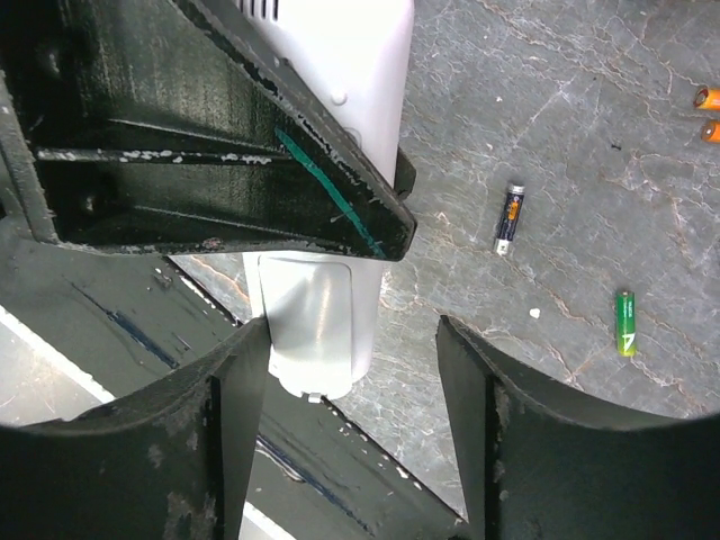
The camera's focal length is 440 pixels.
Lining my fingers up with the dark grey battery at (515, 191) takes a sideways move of 10 centimeters right.
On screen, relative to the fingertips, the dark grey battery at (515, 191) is higher.
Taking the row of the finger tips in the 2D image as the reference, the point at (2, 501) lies below it.
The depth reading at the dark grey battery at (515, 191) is 26 centimeters.
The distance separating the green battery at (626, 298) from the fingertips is 21 centimeters.
